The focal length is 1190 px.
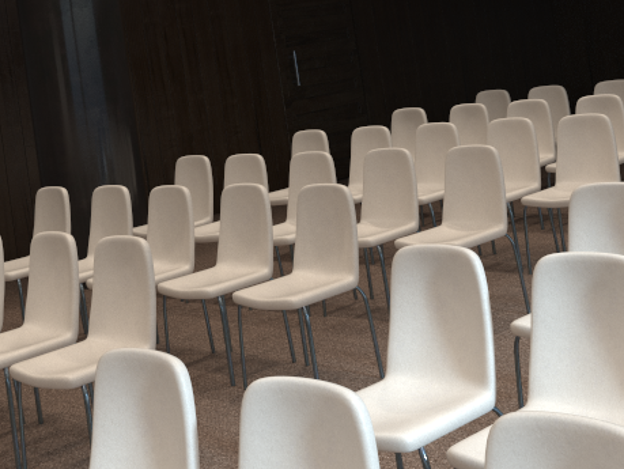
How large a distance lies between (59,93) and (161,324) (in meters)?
2.18

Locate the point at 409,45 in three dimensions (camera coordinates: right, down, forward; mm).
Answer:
(1165, -2203, 14047)

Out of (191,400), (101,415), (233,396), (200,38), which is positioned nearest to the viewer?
(191,400)

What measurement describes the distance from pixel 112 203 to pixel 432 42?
7.88 m

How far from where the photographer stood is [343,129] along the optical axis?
1327 cm

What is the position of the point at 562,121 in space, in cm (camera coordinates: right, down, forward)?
(158, -72, 771)

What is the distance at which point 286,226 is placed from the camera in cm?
763

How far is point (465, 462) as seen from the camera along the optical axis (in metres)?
3.41

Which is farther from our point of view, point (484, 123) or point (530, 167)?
point (484, 123)

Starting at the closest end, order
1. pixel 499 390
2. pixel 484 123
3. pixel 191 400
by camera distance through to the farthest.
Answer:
pixel 191 400, pixel 499 390, pixel 484 123

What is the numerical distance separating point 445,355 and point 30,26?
18.5 feet

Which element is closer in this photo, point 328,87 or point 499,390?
point 499,390

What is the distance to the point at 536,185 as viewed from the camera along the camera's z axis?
7.87 meters

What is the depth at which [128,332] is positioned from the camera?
512 centimetres

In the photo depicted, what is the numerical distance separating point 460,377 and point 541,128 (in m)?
5.60

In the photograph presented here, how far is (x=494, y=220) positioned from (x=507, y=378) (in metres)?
1.25

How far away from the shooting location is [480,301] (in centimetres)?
389

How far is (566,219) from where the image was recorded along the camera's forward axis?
9239mm

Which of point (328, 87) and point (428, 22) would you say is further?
point (428, 22)

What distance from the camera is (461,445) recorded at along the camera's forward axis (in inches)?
136

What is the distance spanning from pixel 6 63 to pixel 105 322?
557 centimetres

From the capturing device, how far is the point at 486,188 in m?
6.73

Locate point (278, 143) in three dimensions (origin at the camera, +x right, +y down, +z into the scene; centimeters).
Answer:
(-35, -94, 1254)
